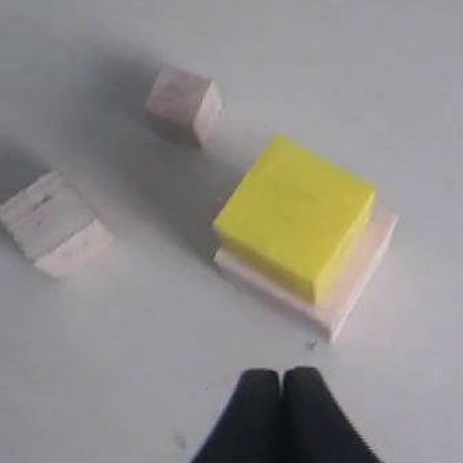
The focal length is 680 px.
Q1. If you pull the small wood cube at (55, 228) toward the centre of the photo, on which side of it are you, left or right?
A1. Right.

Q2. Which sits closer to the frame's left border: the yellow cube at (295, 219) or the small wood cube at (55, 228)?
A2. The small wood cube.

